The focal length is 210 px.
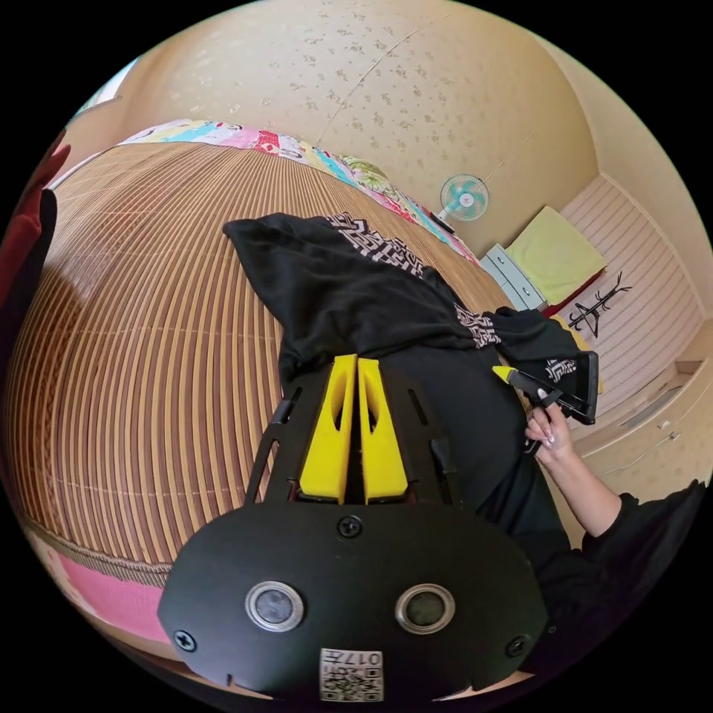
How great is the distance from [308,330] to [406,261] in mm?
328

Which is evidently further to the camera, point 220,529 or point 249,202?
point 249,202

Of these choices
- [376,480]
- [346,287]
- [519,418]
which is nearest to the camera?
[376,480]

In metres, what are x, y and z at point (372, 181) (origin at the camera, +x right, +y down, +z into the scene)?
(0.070, -1.143, 1.010)

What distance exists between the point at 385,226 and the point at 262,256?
20.37 inches

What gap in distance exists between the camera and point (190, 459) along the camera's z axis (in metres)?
0.098

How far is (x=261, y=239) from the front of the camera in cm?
20.6

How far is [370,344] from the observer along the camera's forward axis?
0.728ft

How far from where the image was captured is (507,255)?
2.058 meters

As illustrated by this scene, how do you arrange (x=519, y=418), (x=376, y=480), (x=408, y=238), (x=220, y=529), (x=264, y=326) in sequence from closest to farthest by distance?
(x=220, y=529) → (x=376, y=480) → (x=264, y=326) → (x=519, y=418) → (x=408, y=238)

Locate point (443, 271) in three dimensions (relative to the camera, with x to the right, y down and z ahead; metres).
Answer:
(0.290, -0.328, 0.661)

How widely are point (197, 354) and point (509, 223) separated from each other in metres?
3.197

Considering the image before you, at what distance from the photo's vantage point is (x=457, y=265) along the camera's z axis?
0.882 metres

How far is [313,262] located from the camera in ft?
0.778

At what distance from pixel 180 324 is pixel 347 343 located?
15.4cm

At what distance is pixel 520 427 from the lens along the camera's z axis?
1.156 feet

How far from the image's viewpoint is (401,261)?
1.313ft

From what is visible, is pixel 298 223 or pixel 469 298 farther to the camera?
pixel 469 298

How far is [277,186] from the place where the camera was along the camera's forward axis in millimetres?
353

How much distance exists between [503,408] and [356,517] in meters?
0.399

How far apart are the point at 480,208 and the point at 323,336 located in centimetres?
201.3

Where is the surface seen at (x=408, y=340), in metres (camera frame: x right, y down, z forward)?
(0.060, -0.031, 0.259)

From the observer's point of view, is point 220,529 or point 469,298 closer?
point 220,529
